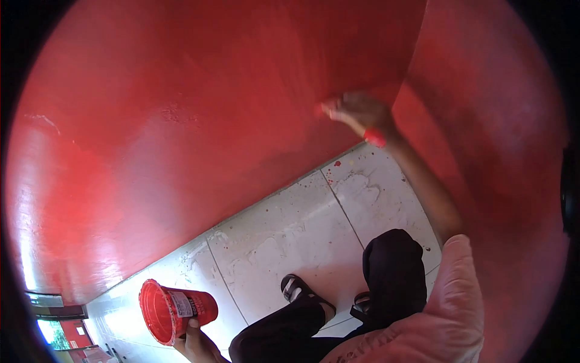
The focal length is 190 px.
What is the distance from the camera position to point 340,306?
0.602 metres

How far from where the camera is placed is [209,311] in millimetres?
213

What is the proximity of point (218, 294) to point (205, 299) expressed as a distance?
627 millimetres

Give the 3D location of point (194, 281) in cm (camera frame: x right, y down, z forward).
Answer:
(-48.2, 46.1, 76.0)

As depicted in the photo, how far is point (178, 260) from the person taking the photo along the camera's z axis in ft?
2.631

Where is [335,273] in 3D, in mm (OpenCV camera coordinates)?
(172, 317, 642)

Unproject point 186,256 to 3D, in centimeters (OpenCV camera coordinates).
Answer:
(-53.1, 34.5, 79.8)

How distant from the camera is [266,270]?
0.698m

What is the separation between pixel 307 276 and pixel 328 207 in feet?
0.922

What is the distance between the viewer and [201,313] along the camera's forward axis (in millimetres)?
195

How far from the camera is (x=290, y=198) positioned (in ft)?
2.401

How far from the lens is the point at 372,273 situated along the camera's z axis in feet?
1.199

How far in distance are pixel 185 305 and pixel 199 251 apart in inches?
27.46

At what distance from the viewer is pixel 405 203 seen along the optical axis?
2.012 feet

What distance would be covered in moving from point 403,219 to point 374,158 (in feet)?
0.876

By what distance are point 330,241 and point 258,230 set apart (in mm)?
292

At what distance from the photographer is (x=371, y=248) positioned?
0.384m
